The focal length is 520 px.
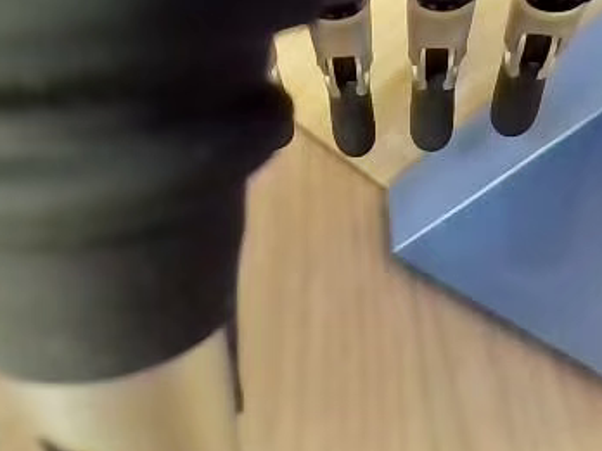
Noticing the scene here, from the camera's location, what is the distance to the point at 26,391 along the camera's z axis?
67mm

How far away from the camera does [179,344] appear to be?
66 mm

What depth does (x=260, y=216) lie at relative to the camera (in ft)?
0.713

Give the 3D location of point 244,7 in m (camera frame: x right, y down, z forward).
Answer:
(-0.005, -0.021, 0.054)

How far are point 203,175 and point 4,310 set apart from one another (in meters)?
0.026

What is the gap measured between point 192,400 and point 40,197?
3.0 cm

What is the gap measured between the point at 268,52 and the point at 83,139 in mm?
22

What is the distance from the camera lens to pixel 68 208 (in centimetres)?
5.6

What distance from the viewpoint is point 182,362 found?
67 millimetres

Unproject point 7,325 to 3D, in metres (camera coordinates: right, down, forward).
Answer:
(-0.032, 0.011, 0.063)

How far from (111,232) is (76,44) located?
0.018 metres

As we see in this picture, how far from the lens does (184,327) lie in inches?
2.59

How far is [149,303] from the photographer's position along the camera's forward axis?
0.206 ft

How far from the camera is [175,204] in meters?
0.059

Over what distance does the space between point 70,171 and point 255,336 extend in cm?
13.6

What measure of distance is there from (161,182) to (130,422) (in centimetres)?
3.0

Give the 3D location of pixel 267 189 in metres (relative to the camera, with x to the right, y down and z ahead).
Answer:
(-0.014, -0.015, 0.228)

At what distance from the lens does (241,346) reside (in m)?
0.178
